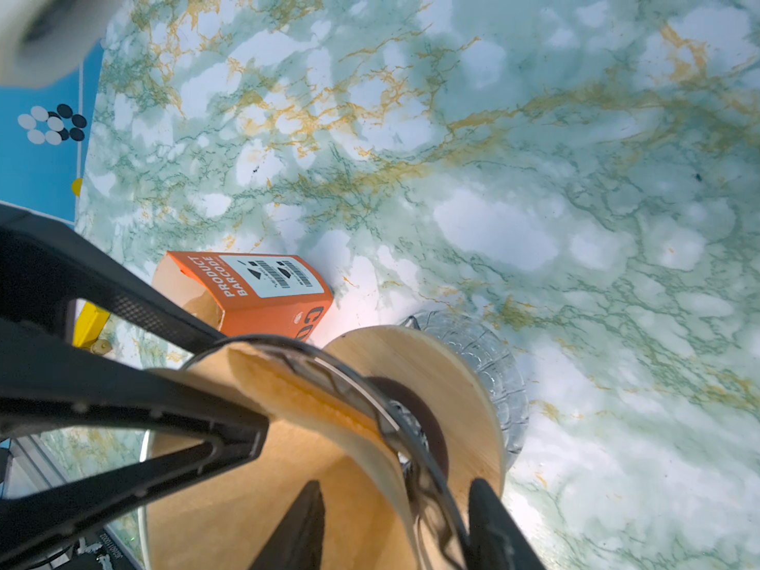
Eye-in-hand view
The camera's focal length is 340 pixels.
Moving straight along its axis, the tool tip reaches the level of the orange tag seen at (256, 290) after 13.4 cm.
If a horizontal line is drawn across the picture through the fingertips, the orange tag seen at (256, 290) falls above it.
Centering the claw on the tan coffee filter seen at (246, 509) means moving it 5.1 cm left and 2.8 cm down.
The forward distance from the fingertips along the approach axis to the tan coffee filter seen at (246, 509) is 1.6 cm.
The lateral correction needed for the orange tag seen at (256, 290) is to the left.
